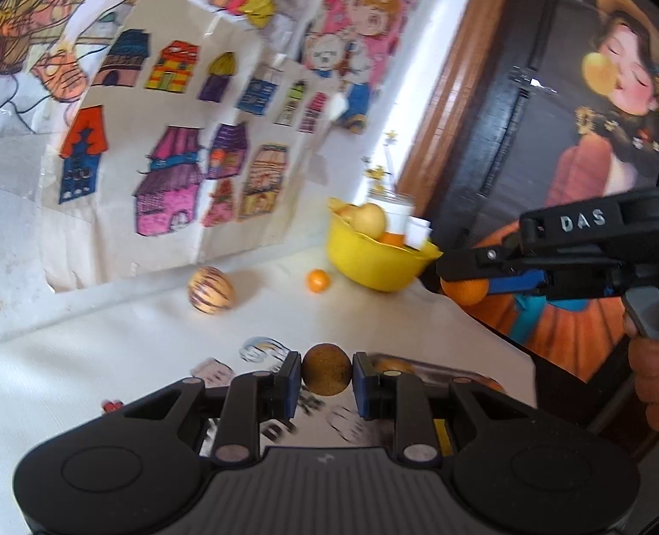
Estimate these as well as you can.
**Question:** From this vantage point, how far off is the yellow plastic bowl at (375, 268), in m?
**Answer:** 0.498 m.

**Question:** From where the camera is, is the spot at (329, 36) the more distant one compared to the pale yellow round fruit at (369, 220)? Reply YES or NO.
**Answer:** NO.

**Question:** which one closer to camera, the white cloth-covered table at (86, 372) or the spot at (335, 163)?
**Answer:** The white cloth-covered table at (86, 372).

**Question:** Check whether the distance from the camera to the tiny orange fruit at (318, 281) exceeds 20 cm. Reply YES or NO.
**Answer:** YES.

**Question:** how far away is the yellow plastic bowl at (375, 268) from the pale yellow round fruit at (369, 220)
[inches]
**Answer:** 3.2 in.

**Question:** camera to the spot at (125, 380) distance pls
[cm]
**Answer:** 21.5 cm.

